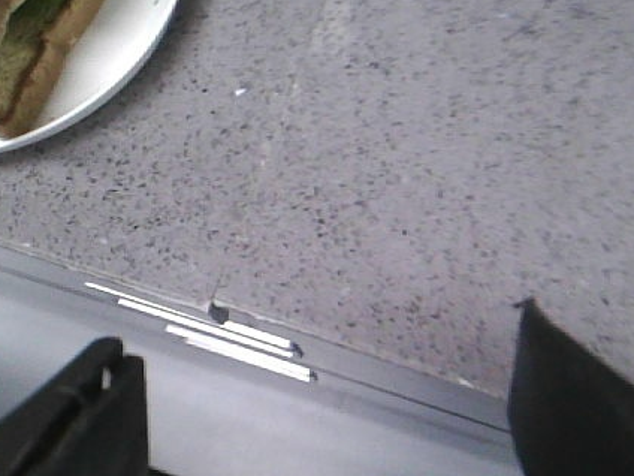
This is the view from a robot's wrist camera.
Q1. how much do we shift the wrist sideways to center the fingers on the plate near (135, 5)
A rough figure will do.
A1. Left by 77 mm

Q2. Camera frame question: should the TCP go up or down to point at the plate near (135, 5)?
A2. Up

